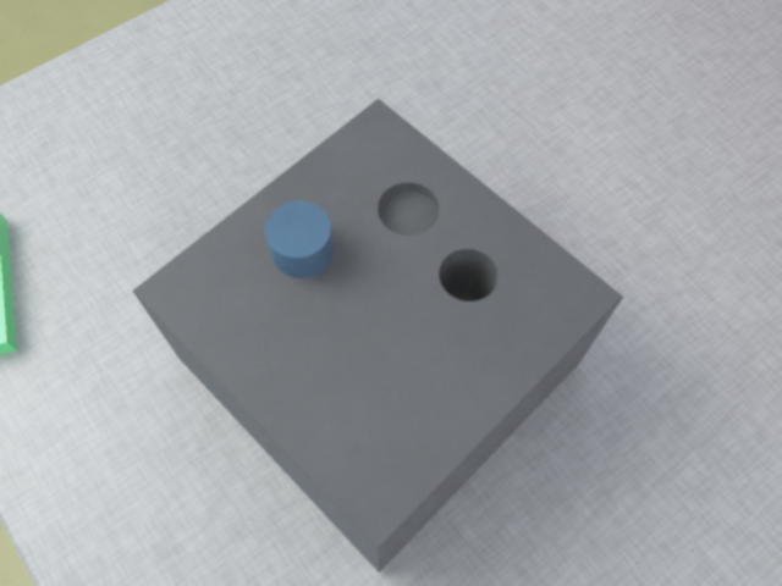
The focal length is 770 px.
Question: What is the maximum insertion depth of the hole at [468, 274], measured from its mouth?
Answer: 39 mm

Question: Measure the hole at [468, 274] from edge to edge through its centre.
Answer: 22 mm

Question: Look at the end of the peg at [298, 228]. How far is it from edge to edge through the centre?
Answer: 24 mm

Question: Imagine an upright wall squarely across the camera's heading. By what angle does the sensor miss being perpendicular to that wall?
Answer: 25°

